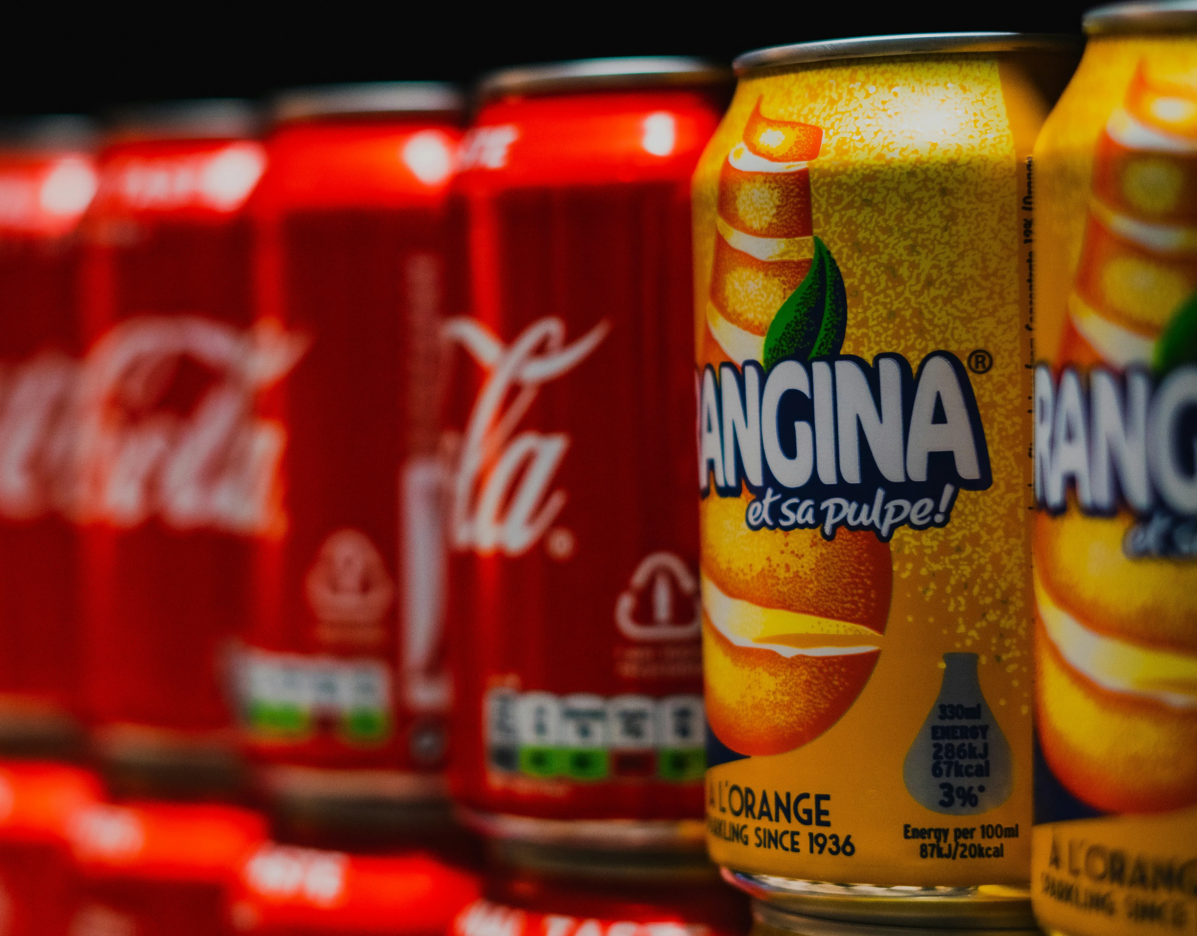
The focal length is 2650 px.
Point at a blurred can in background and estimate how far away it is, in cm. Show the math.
Location: (575, 454)
Edge pixels: (575, 844), (581, 65)
Span in pixels = sqrt((581 - 575)^2 + (844 - 65)^2) = 779 px
Physical span ≈ 11.8 cm
Distance = focal length * physical span / span in pixels = 2650 * 11.8 / 779 = 40.1 cm
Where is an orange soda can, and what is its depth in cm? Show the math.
Location: (873, 477)
Edge pixels: (867, 921), (873, 40)
Span in pixels = sqrt((873 - 867)^2 + (921 - 40)^2) = 881 px
Physical span ≈ 11.9 cm
Distance = focal length * physical span / span in pixels = 2650 * 11.9 / 881 = 35.8 cm
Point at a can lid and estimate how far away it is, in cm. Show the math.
Location: (899, 47)
Edge pixels: (731, 64), (1076, 37)
Span in pixels = sqrt((1076 - 731)^2 + (64 - 37)^2) = 346 px
Physical span ≈ 4.7 cm
Distance = focal length * physical span / span in pixels = 2650 * 4.7 / 346 = 36.0 cm
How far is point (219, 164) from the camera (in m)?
0.50
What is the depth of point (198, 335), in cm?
49.9
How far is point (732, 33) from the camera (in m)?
0.50
